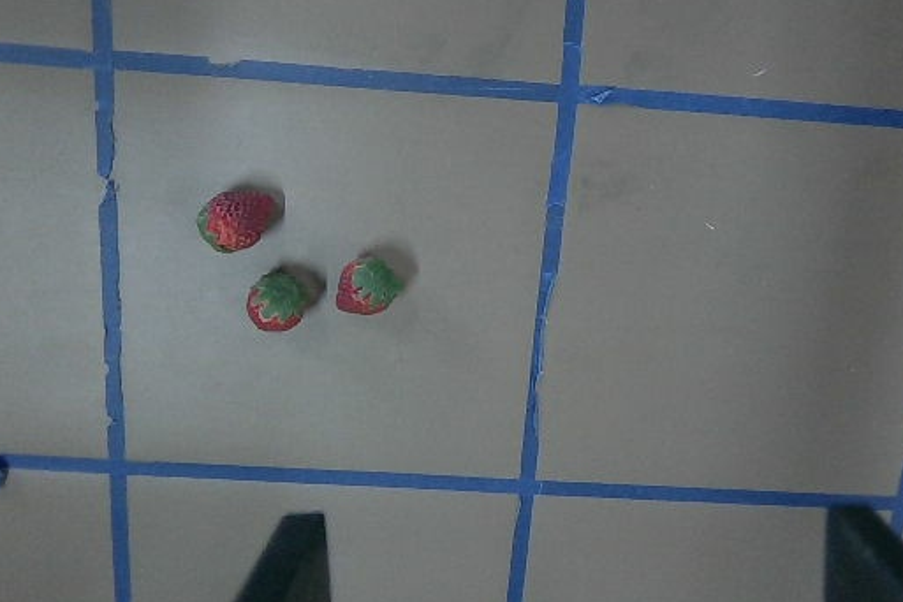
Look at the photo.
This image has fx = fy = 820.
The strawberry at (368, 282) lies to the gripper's left.
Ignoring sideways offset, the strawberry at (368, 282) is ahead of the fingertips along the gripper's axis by 27cm.
